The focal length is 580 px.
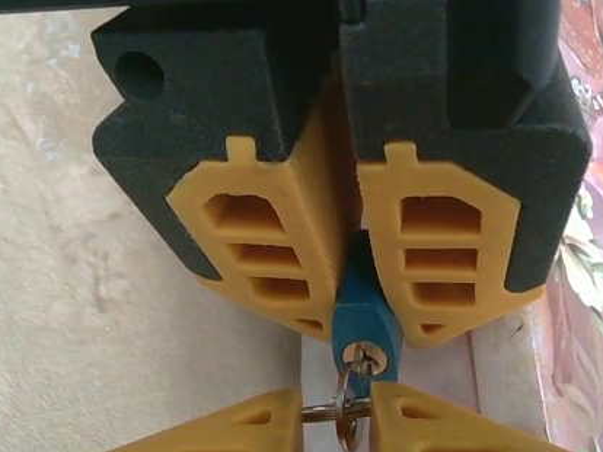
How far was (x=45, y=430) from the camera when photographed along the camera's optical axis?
15.1 centimetres

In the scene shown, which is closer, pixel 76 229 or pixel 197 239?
pixel 197 239

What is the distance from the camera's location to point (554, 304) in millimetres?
119

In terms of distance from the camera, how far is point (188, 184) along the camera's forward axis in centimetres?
7.5

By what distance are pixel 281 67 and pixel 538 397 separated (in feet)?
0.263

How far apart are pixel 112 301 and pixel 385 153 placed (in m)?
0.128

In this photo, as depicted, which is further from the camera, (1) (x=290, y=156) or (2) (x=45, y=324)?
(2) (x=45, y=324)

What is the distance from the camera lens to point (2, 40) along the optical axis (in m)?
0.181

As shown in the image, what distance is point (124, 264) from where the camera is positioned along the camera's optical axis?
0.176 meters

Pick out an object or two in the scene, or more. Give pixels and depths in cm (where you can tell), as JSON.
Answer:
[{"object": "bench", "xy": [2, 238], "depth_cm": 16.2}, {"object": "key", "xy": [347, 419]}, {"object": "tiny blue padlock", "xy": [359, 304], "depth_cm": 9.5}]

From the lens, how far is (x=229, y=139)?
0.068 meters

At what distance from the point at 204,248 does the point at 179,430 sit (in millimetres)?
26

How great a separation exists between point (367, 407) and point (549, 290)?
0.051m

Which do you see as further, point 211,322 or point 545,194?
point 211,322

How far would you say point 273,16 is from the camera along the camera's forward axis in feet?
0.198

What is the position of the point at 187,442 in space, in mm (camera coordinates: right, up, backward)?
(-14, -27, -74)

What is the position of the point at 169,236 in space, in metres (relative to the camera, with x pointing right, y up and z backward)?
(-0.020, -0.002, -0.088)

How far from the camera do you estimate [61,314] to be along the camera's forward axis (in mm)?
163
